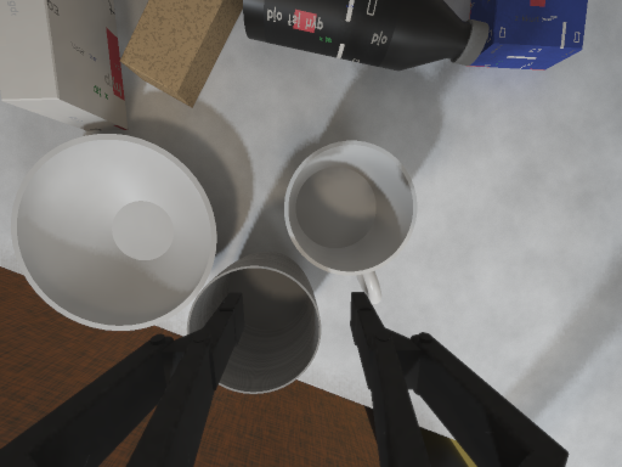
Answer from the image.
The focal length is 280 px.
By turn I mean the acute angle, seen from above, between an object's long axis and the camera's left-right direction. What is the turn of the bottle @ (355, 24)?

roughly 10 degrees

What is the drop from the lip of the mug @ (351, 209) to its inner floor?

roughly 7.3 cm

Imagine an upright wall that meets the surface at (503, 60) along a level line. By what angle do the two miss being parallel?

roughly 0 degrees

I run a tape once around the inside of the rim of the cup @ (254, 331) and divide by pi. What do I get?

roughly 8.4 cm

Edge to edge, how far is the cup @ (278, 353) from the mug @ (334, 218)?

roughly 1.2 cm

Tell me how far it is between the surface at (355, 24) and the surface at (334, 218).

roughly 15.1 cm

